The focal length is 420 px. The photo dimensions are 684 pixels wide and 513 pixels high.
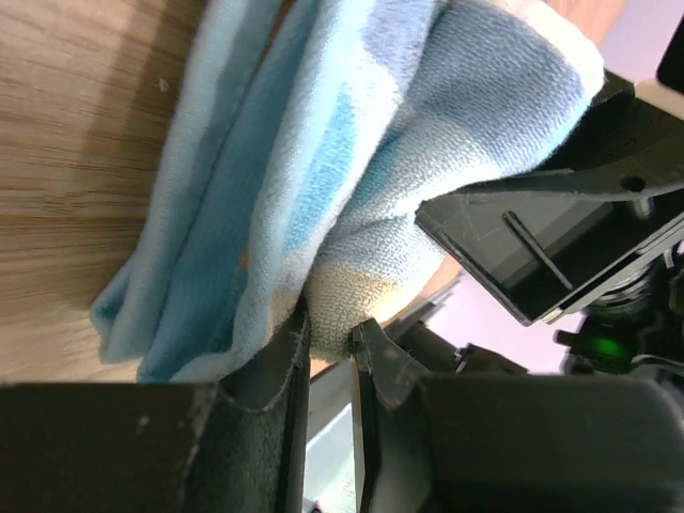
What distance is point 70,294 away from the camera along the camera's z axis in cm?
8.7

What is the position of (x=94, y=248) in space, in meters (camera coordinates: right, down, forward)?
(-0.051, -0.002, 0.086)

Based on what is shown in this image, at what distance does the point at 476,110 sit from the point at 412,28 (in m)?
0.030

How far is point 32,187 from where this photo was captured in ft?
0.227

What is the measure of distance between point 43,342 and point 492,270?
0.146 metres

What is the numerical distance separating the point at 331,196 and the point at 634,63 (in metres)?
0.723

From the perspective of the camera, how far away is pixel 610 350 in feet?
0.861

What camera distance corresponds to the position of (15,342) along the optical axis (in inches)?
3.25

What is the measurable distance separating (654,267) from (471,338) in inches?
23.51

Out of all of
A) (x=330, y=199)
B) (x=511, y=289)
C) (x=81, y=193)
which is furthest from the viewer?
(x=511, y=289)

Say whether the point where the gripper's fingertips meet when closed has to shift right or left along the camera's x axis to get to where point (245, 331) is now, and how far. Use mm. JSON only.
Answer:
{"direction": "left", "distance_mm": 22}

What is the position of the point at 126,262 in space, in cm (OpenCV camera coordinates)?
(-5.0, 0.1, 9.6)

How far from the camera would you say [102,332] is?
9.8 centimetres

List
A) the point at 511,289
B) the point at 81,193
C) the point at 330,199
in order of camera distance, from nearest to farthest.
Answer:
the point at 81,193, the point at 330,199, the point at 511,289

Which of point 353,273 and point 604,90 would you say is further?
point 604,90

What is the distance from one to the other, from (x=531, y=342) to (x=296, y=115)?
748 millimetres

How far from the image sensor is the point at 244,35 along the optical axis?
0.285 ft

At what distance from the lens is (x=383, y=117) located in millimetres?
115

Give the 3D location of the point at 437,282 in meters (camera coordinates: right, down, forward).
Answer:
(0.129, 0.033, 0.574)

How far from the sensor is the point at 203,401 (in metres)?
0.034

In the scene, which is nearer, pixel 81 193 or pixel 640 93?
pixel 81 193

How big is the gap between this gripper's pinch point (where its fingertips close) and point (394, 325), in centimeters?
32.7

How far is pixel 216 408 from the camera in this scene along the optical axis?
0.037 meters

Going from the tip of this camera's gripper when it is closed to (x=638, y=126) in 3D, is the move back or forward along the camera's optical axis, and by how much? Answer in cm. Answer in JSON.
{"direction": "forward", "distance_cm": 3.0}

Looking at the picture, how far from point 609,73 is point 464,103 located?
11.2cm

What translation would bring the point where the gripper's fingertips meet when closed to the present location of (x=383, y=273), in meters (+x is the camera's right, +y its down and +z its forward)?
(0.016, -0.014, -0.015)

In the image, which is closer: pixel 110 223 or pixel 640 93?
pixel 110 223
